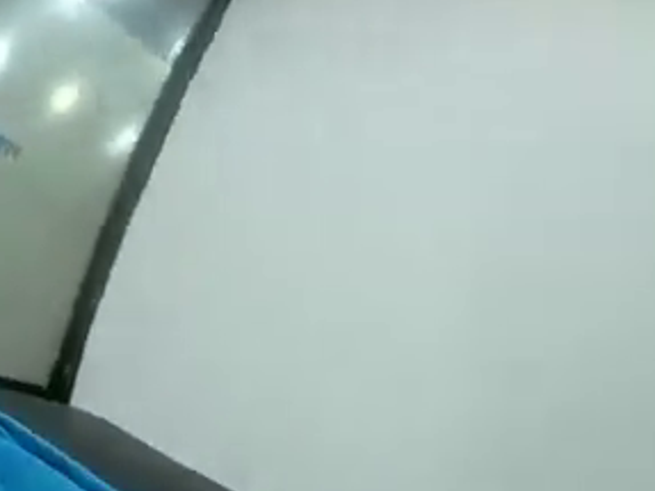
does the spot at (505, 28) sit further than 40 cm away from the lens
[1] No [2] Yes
[2]
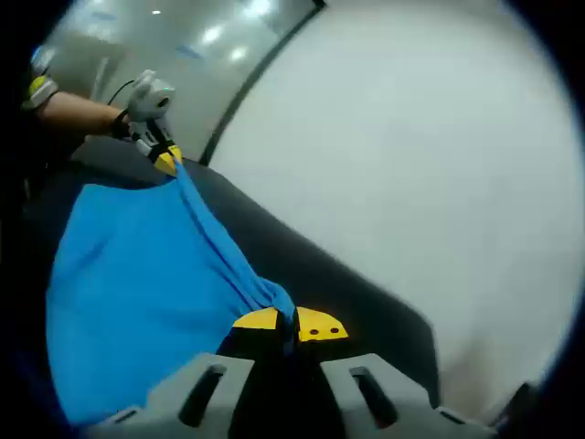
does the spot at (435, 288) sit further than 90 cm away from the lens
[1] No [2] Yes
[1]
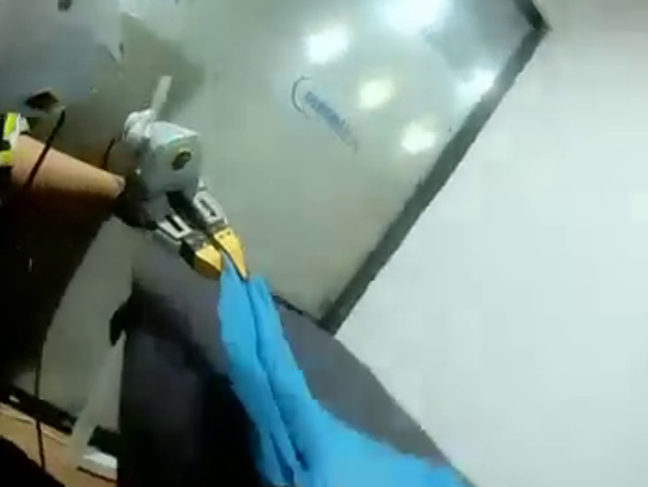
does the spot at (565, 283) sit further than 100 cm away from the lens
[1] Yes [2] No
[2]
